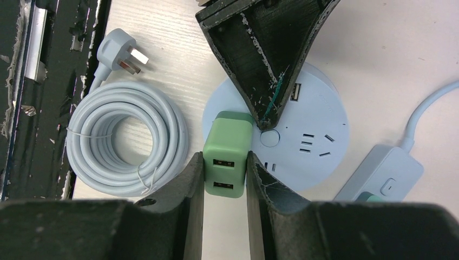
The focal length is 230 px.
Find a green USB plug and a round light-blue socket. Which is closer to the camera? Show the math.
Green USB plug: at (225, 157), depth ~ 13.1 cm
Round light-blue socket: at (303, 135), depth ~ 17.0 cm
Depths: 13.1 < 17.0
Closer to the camera: green USB plug
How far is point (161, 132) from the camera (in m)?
0.221
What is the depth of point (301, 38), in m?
0.128
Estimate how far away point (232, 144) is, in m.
0.134
